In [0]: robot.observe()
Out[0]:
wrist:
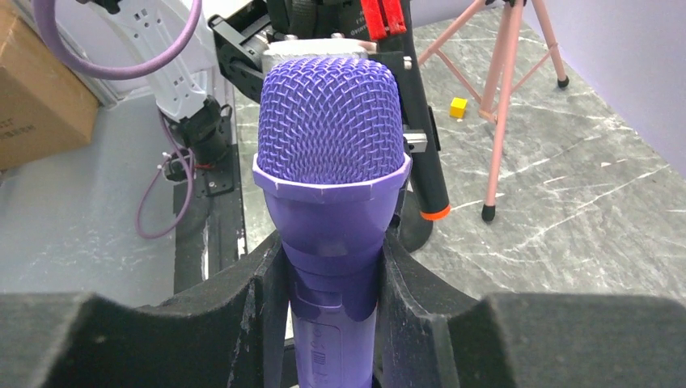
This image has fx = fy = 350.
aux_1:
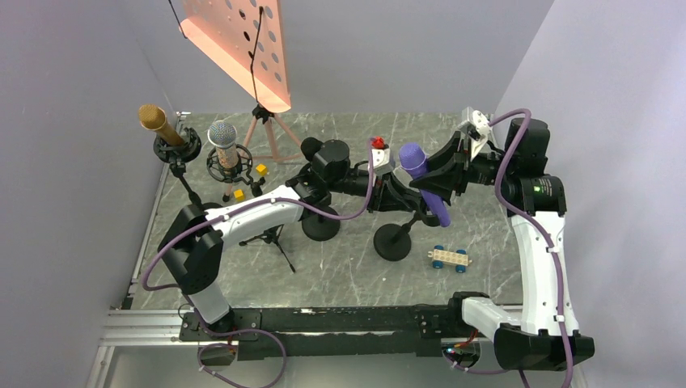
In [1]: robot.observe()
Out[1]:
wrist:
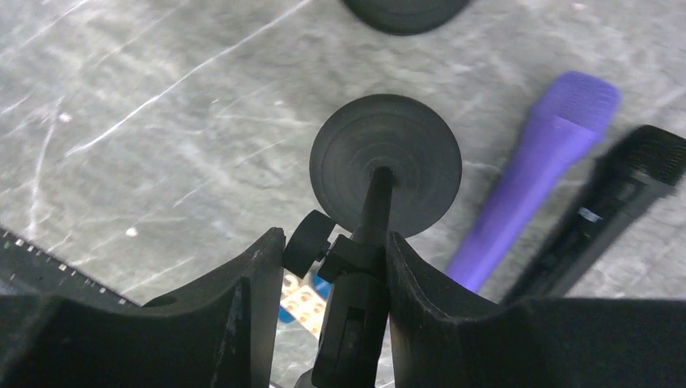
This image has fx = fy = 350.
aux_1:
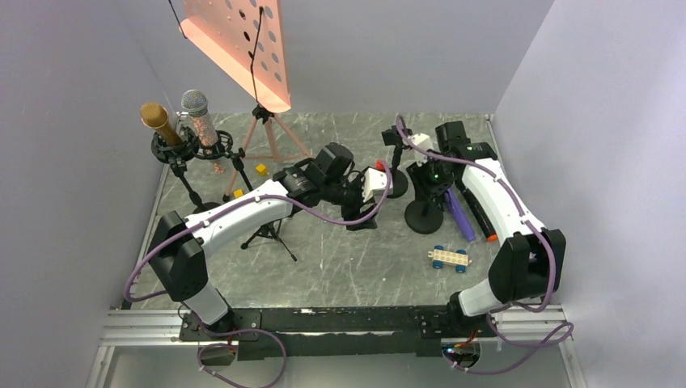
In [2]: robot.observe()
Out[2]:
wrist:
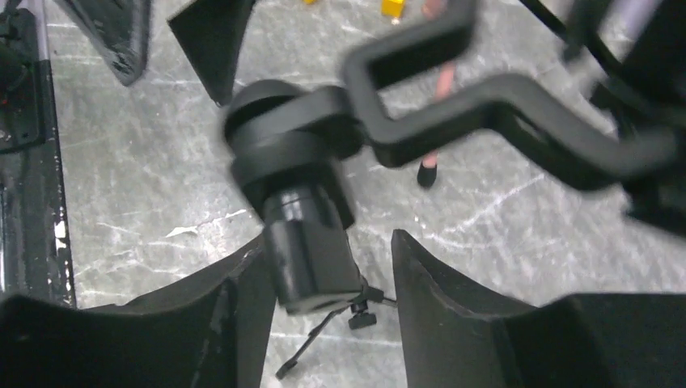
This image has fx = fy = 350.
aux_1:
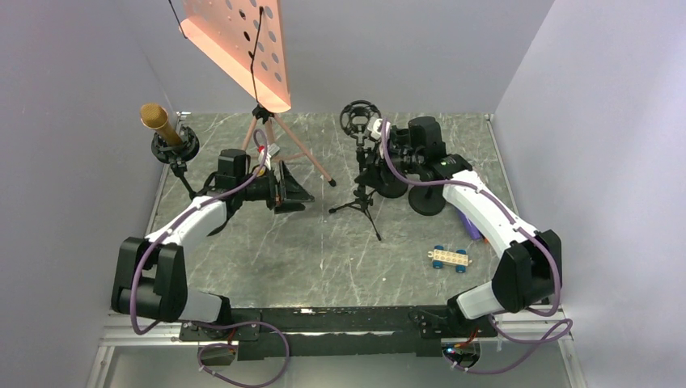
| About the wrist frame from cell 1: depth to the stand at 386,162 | 26.2 cm |
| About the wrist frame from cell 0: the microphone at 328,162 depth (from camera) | 9.6 cm |
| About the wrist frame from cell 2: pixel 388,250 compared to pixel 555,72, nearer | pixel 388,250 |
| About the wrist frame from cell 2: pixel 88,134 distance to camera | 41.1 cm |
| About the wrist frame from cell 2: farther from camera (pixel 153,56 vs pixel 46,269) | pixel 153,56 |
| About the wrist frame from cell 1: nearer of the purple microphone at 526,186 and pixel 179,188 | the purple microphone at 526,186 |
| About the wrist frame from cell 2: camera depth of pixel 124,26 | 16.8 cm |
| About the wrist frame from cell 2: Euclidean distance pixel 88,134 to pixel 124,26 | 31.5 cm |
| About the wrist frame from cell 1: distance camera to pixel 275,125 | 27.3 cm |
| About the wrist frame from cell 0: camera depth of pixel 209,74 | 84.8 cm |
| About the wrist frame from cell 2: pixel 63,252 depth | 37.1 cm |
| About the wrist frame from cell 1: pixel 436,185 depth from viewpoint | 26.8 cm |
